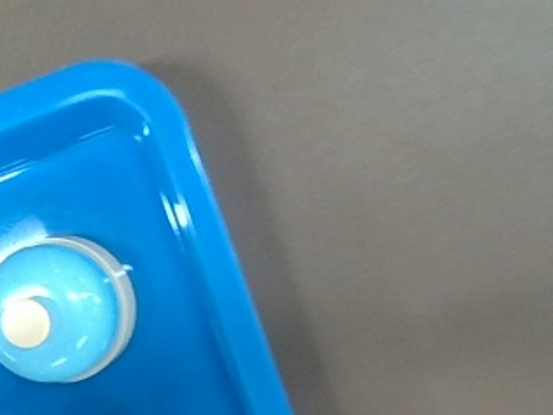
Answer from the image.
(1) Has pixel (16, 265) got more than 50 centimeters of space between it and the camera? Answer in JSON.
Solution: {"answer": false}
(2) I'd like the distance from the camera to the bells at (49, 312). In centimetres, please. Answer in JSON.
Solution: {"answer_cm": 26.1}
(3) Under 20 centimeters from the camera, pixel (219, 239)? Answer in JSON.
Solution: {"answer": false}
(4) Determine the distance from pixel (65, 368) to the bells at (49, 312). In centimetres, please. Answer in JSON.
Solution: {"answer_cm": 2.5}
